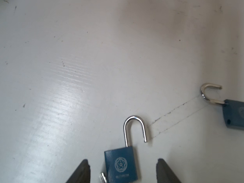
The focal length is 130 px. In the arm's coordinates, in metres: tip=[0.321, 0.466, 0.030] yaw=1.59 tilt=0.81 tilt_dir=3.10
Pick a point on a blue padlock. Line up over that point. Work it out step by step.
Blue padlock: pixel (121, 167)
Spot straight below the gripper: (121, 163)
Offset right in the image: about 0.000 m
Offset up in the image: about -0.002 m
Image right, in the arm's axes = (cos(yaw), sin(yaw)) = (cos(1.59), sin(1.59)) = (-0.019, 1.000)
Image up, in the arm's axes = (-sin(yaw), cos(yaw)) = (-1.000, -0.019)
Move = offset right * image right + offset up * image up = 0.000 * (-0.019, 1.000) + (-0.002) * (-1.000, -0.019) = (0.002, 0.000) m
Target = tip + move = (0.321, 0.466) + (0.002, 0.000) = (0.323, 0.466) m
Distance to move = sqrt(0.002^2 + 0.000^2) = 0.002 m
Lined up to begin with (within 0.02 m)? 0.002 < 0.02, so yes
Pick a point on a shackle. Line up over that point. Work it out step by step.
Shackle: pixel (134, 127)
Spot straight below the gripper: (121, 163)
Offset right in the image: about 0.014 m
Offset up in the image: about 0.028 m
Image right, in the arm's axes = (cos(yaw), sin(yaw)) = (cos(1.59), sin(1.59)) = (-0.019, 1.000)
Image up, in the arm's axes = (-sin(yaw), cos(yaw)) = (-1.000, -0.019)
Move = offset right * image right + offset up * image up = 0.014 * (-0.019, 1.000) + 0.028 * (-1.000, -0.019) = (-0.028, 0.013) m
Target = tip + move = (0.321, 0.466) + (-0.028, 0.013) = (0.293, 0.479) m
Distance to move = sqrt((-0.028)^2 + 0.013^2) = 0.031 m
Lined up to begin with (within 0.02 m)? 0.031 >= 0.02, so no
